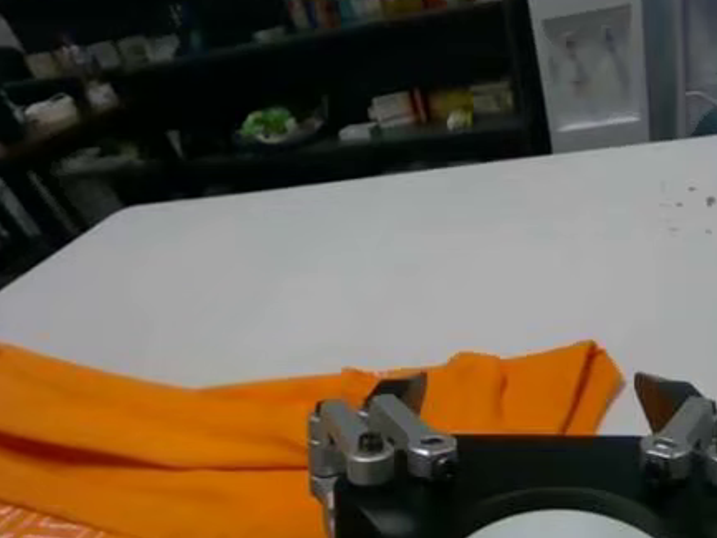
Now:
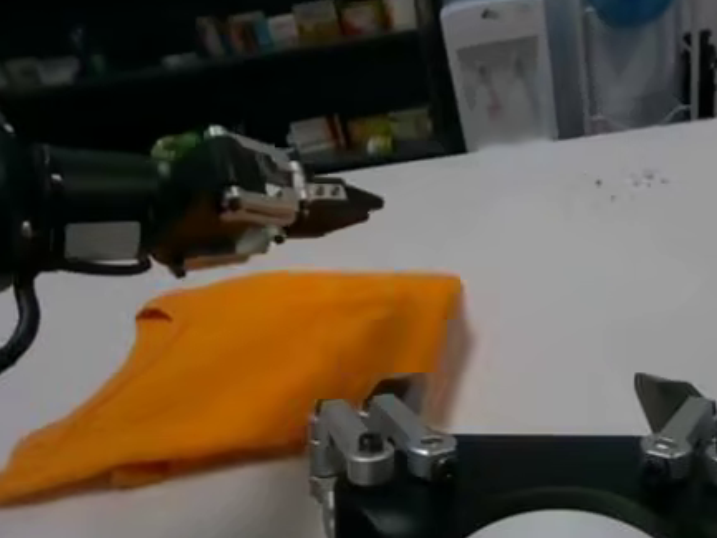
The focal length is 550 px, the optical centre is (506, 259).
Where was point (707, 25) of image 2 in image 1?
out of view
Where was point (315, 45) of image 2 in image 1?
[397, 17]
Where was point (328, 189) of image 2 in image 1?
moved
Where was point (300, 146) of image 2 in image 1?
[381, 121]
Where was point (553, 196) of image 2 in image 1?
[651, 214]
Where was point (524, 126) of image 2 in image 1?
[611, 103]
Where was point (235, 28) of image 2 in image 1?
[320, 2]
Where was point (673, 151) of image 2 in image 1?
out of view
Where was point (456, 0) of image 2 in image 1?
out of view
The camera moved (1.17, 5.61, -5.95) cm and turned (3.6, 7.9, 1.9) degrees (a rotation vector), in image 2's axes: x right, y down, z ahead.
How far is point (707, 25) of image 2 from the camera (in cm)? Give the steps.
In image 1: out of view, so can't triangulate
Depth ~ 185.5 cm
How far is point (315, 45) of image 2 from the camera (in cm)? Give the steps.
In image 1: (397, 17)
Lens distortion: small
With the camera's turn undone = (397, 17) rotated by (-3.6, -7.9, -1.9) degrees = (312, 54)
Shift in y = 54 - 45 = 9 px, too small to triangulate
Depth ~ 170.9 cm
